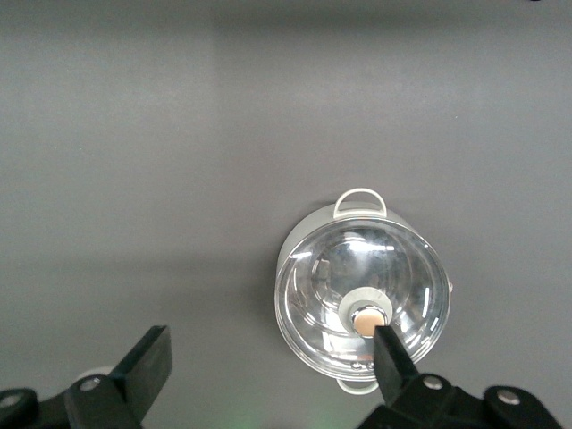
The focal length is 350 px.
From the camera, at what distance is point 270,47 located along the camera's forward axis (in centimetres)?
54.2

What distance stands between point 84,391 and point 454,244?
59.9 cm

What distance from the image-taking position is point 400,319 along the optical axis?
541 millimetres

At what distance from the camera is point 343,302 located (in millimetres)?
446

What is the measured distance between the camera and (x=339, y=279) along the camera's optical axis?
576 millimetres

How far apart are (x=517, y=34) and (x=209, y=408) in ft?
2.748

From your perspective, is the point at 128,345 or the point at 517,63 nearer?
the point at 517,63

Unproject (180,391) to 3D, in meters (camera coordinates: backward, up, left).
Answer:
(-0.660, -0.339, 0.208)

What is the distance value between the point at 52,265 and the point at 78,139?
0.234 metres

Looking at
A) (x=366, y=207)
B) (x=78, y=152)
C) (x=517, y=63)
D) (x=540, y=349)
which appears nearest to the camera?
(x=366, y=207)

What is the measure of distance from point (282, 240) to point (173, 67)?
1.096 ft

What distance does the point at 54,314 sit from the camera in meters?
0.637

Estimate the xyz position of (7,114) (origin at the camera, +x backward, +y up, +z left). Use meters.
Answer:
(-0.572, 0.169, 0.468)

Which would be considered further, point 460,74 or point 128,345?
point 128,345

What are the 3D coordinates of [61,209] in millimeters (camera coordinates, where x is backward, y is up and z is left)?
(-599, 11, 397)

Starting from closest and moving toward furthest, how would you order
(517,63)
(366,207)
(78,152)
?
(366,207)
(517,63)
(78,152)

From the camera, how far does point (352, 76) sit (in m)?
0.546

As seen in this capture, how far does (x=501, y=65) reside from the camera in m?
0.536

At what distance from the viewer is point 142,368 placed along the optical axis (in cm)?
12.3

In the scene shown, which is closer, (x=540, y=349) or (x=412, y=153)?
(x=412, y=153)

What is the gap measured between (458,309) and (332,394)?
11.14 inches

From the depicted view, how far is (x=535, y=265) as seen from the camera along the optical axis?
59.4 centimetres

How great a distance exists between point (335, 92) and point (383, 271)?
29.9cm
